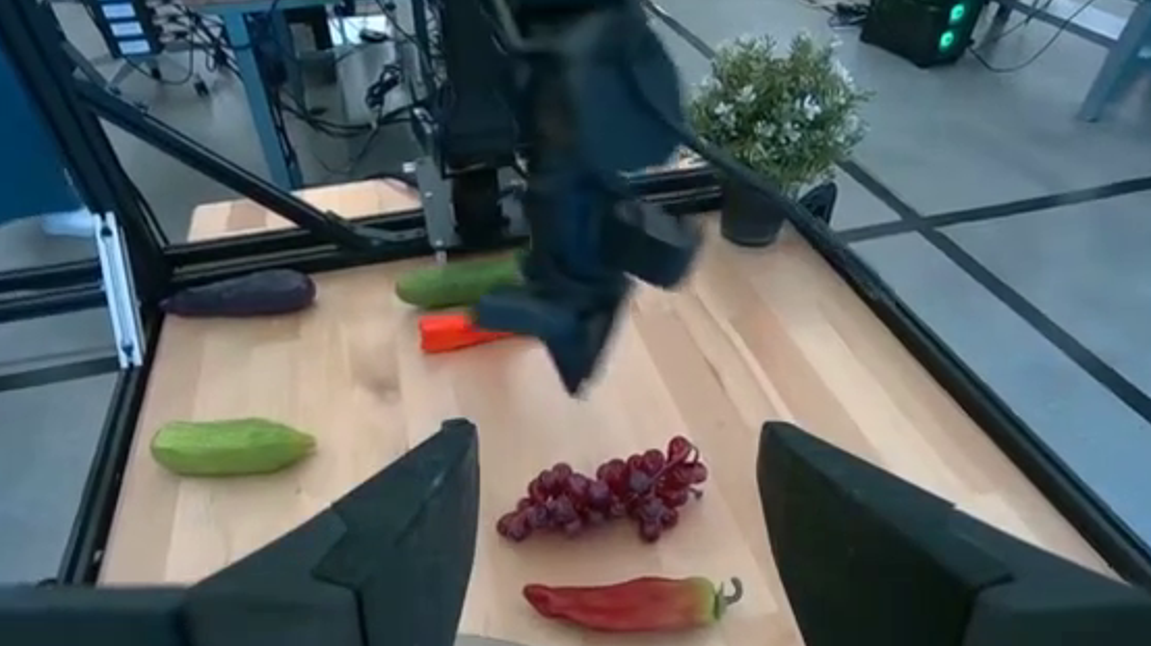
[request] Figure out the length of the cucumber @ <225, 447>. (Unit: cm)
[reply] 12.5 cm.
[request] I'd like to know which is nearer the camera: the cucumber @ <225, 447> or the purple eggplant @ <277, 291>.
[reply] The cucumber.
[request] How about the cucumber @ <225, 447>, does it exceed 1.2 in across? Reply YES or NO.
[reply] YES.
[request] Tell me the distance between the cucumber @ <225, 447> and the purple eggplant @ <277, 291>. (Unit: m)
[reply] 0.208 m.
